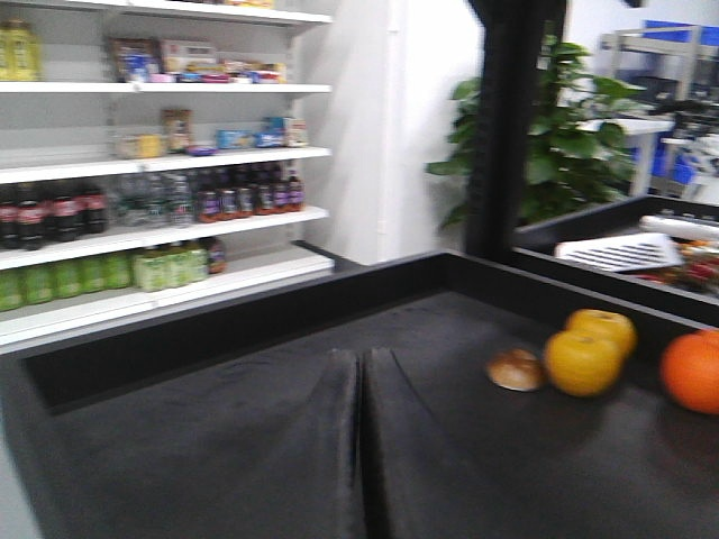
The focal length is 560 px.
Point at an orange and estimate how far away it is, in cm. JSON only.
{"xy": [690, 358], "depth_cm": 63.9}
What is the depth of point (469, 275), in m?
0.983
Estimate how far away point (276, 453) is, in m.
0.079
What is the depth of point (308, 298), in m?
0.836
